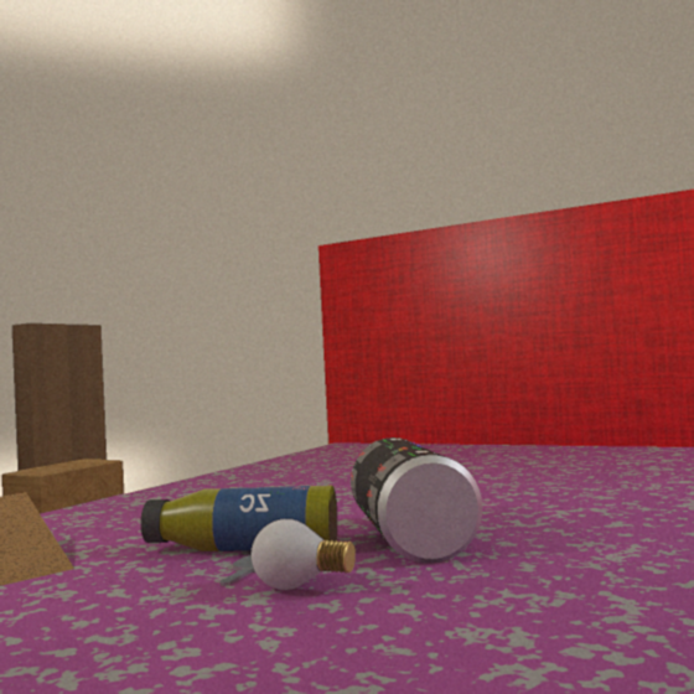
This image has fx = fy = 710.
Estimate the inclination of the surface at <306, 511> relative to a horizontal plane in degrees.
66
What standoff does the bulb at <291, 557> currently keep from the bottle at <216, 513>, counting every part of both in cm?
4
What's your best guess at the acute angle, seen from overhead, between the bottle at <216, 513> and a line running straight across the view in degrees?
8
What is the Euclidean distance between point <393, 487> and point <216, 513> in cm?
13
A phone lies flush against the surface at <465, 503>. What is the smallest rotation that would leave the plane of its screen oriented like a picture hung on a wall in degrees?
0
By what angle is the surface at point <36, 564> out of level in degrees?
23
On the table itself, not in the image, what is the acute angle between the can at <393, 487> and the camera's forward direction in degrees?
8
